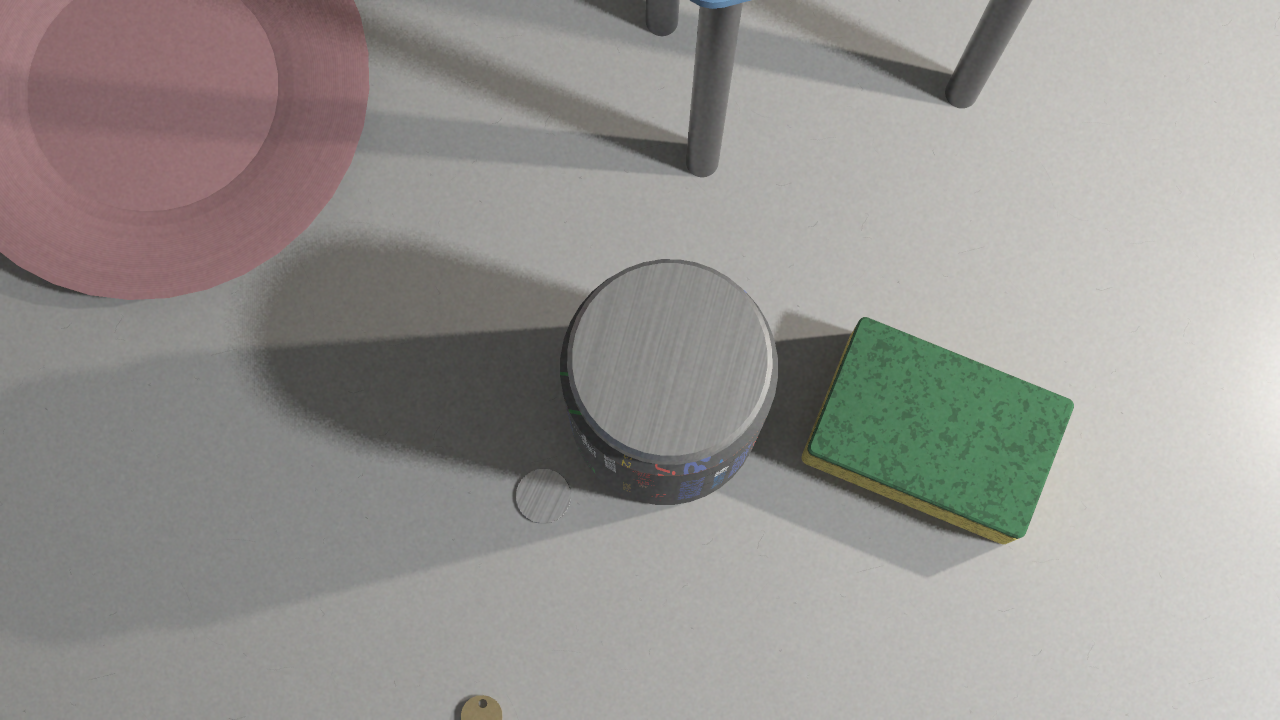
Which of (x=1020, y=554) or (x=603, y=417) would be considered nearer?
(x=603, y=417)

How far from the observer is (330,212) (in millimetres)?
930

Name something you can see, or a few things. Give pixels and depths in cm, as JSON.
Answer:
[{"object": "sponge", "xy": [938, 431], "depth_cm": 87.3}, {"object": "jar", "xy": [667, 380], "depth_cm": 76.9}]

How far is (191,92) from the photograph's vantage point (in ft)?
3.07

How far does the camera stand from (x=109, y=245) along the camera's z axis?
91.6 cm

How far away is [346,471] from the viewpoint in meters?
0.91

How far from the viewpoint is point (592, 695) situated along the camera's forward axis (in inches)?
35.18

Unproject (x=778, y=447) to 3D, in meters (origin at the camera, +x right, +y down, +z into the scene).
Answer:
(0.062, 0.039, 0.912)

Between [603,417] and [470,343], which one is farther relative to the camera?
[470,343]

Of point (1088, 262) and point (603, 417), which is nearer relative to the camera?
point (603, 417)

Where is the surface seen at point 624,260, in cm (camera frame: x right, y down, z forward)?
(-0.7, -4.6, 92.6)

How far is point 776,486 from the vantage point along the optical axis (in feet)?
2.98

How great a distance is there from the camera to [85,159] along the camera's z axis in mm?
930

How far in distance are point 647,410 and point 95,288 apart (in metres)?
0.29

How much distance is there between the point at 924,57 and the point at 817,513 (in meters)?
0.22

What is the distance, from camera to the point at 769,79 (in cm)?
94.1

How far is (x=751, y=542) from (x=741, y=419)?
0.15 metres

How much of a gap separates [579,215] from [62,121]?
0.796ft
